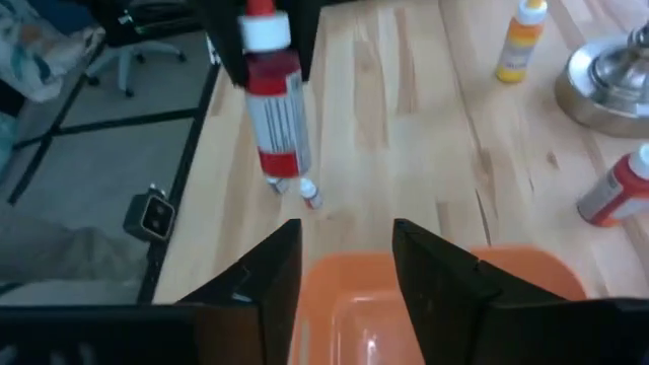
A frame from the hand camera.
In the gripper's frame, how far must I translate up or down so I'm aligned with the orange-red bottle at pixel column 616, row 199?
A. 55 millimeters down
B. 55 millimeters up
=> A
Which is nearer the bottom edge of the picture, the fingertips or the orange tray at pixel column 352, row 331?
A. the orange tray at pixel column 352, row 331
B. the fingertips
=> A
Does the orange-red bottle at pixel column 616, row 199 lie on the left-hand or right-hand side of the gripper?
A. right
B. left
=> A
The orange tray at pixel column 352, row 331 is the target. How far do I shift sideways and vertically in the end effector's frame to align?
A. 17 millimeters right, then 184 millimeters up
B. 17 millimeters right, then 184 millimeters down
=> B
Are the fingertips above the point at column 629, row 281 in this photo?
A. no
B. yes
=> B
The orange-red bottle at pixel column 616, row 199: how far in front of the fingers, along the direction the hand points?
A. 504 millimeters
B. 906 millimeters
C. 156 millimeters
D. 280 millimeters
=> C
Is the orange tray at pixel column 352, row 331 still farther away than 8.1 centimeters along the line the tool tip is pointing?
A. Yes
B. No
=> A
